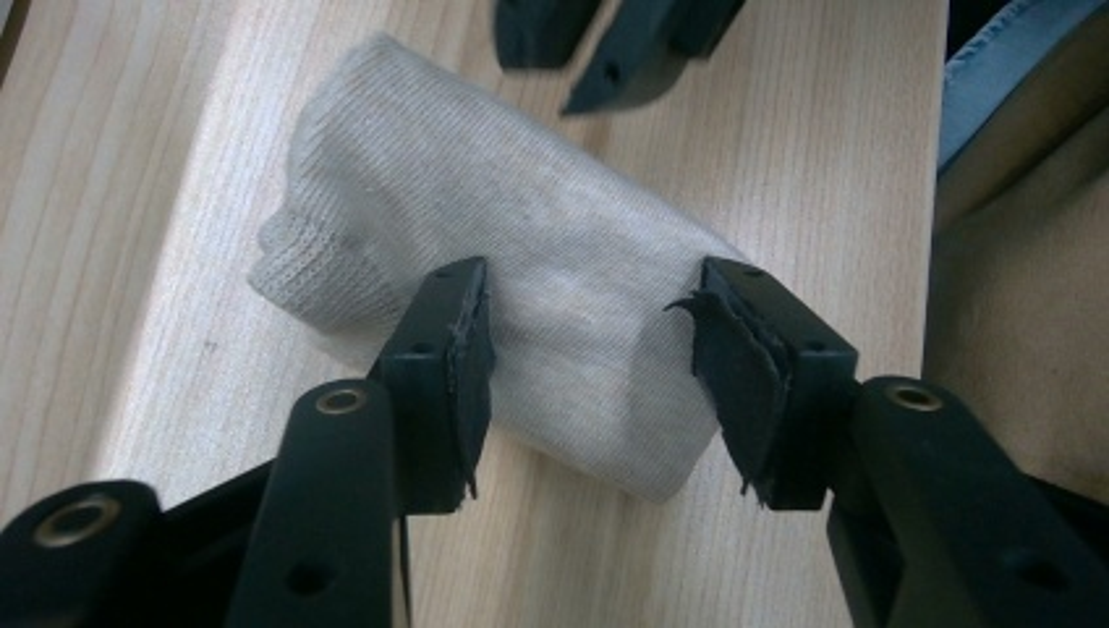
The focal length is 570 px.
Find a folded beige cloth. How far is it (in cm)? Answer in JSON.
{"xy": [524, 299], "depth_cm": 9.6}
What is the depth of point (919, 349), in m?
0.13
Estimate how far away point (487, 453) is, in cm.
12.3
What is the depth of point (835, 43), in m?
0.14
